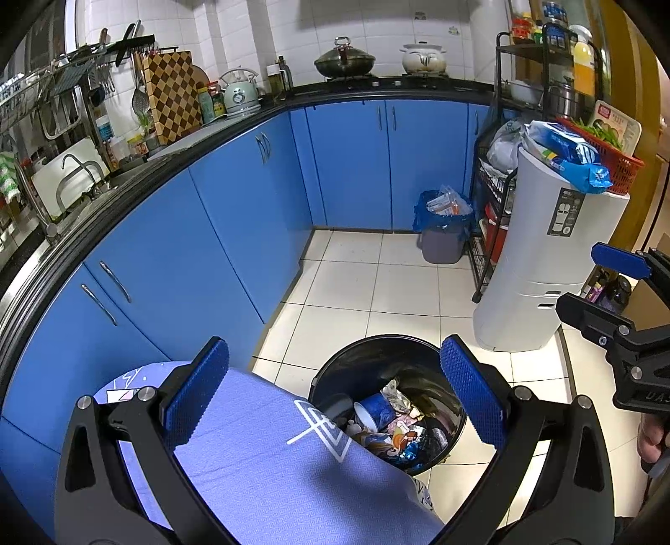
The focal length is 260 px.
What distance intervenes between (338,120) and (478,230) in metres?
0.86

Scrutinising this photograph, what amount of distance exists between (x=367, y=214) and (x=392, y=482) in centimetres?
129.8

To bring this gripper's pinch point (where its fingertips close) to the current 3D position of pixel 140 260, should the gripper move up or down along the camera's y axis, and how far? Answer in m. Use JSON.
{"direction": "up", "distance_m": 0.056}

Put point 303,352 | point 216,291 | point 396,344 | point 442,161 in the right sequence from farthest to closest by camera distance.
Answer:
point 442,161 > point 303,352 > point 216,291 > point 396,344

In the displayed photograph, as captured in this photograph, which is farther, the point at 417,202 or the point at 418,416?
the point at 417,202

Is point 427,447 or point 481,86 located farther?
point 481,86

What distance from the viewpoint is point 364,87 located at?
101.3 cm

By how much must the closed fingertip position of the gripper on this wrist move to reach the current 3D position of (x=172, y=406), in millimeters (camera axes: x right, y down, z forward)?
(-49, 6, -72)

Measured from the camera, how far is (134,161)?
610 millimetres

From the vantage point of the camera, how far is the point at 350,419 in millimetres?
490

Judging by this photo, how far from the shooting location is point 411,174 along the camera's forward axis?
113.9 cm

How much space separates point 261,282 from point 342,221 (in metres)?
0.66

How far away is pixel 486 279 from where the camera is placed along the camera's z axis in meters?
0.93

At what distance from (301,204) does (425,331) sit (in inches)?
33.67

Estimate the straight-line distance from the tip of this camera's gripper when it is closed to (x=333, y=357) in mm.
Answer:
250

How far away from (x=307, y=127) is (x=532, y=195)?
99.9 centimetres

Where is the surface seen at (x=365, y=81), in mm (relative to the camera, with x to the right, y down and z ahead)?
(156, -938, 1038)

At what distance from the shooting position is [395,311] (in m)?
1.04

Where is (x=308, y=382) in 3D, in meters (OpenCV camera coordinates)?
(-0.092, 0.403, 0.862)

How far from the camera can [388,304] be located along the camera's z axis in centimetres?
107.5

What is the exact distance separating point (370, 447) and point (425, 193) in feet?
3.58

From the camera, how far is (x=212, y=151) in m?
0.63

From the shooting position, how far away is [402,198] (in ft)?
4.08

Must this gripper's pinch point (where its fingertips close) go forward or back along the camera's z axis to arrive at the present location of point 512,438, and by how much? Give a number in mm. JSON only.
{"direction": "back", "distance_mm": 86}

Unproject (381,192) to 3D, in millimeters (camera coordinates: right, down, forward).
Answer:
(237, -392, 1252)

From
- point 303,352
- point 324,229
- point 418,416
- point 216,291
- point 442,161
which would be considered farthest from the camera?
point 324,229

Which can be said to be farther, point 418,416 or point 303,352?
point 303,352
